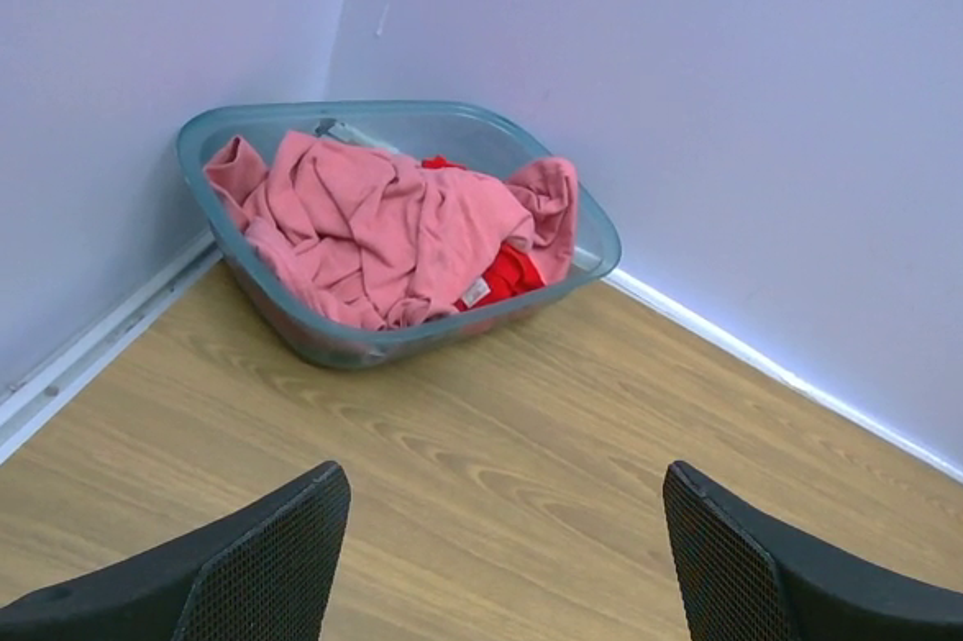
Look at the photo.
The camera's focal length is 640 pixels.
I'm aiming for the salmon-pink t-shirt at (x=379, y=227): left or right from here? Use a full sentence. Horizontally, the salmon-pink t-shirt at (x=379, y=227) is offset from the gripper to the left.
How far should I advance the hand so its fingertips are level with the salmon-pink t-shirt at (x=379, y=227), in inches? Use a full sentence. The approach-axis offset between the TCP and the salmon-pink t-shirt at (x=379, y=227) is 13.7 in.
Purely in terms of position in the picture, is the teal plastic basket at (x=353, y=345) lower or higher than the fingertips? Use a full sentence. In the picture, the teal plastic basket at (x=353, y=345) appears higher than the fingertips.
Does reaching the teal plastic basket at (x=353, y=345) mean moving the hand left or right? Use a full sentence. Relative to the gripper, the teal plastic basket at (x=353, y=345) is on the left.
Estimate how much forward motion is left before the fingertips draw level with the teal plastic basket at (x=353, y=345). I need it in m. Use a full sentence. Along the gripper's pointing direction, the teal plastic basket at (x=353, y=345) lies ahead of the fingertips by 0.222 m.
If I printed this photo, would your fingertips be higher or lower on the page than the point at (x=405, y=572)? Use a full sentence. In the photo, the fingertips appear higher than the point at (x=405, y=572).
